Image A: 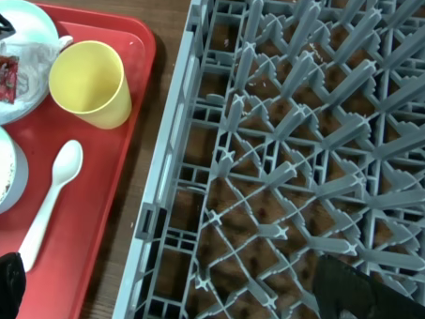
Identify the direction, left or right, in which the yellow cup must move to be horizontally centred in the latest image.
Right
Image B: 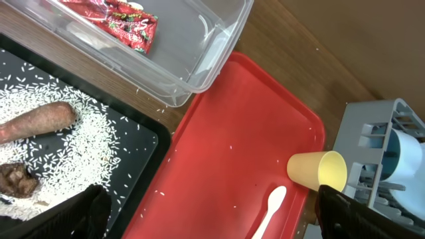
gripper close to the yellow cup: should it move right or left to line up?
Right
